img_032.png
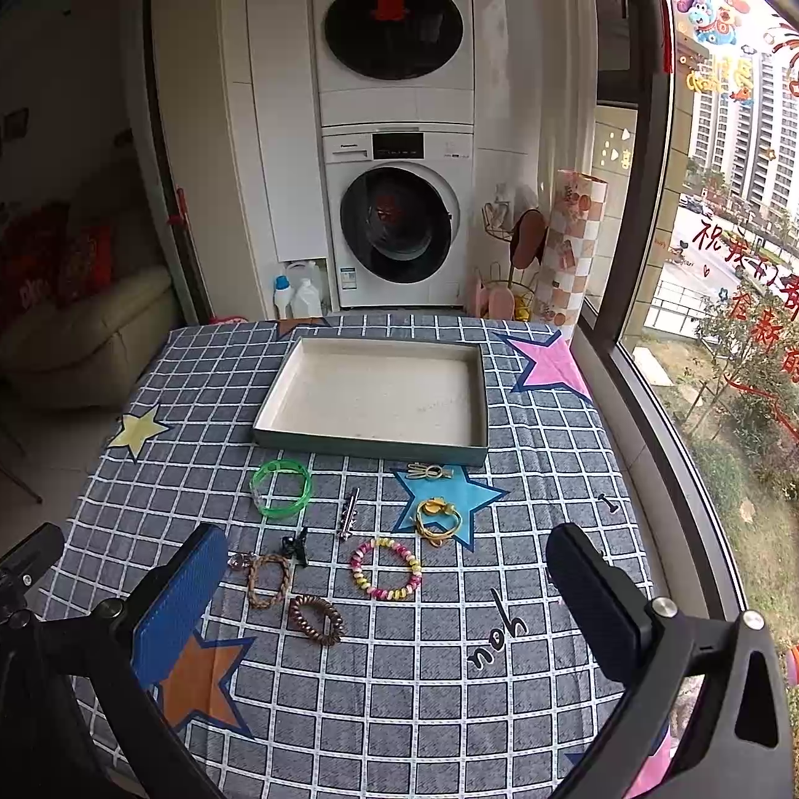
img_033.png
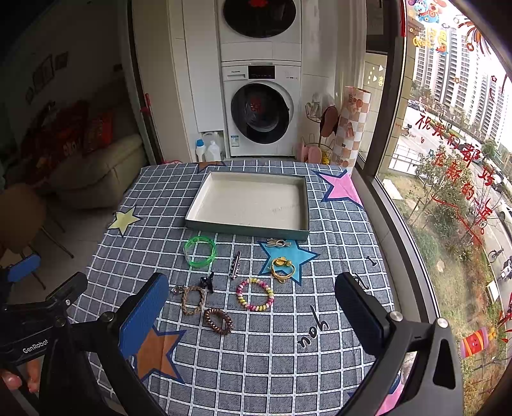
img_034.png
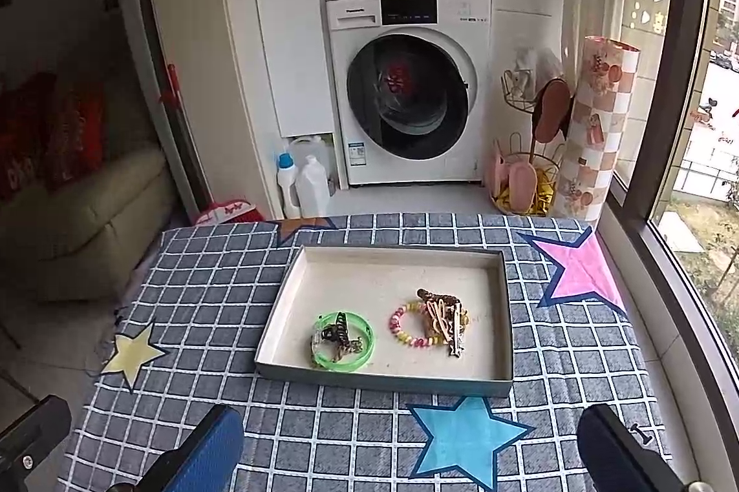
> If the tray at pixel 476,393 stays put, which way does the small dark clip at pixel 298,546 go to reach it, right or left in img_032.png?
Right.
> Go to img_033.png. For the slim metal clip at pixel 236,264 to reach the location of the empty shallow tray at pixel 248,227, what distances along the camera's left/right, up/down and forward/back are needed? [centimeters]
Right by 2.4cm, up by 7.4cm, forward by 3.4cm.
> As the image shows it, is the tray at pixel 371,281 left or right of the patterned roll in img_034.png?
Left.
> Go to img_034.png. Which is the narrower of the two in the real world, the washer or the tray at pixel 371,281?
The tray.
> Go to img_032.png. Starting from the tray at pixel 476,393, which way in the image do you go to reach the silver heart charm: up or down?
Down.
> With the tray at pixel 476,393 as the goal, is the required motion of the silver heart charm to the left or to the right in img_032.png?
Right.
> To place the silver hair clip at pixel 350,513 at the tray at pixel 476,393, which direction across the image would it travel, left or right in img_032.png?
Right.
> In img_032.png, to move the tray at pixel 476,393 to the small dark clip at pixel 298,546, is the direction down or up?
Down.
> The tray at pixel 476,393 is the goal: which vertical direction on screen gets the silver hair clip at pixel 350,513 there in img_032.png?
Up.
